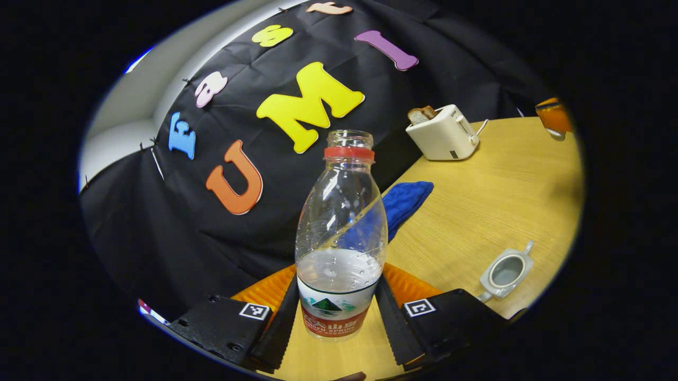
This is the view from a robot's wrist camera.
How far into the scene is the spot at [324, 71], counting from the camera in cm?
46.7
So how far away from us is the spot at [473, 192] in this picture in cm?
27.8
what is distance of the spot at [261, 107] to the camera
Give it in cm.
50.6
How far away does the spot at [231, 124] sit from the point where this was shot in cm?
54.0
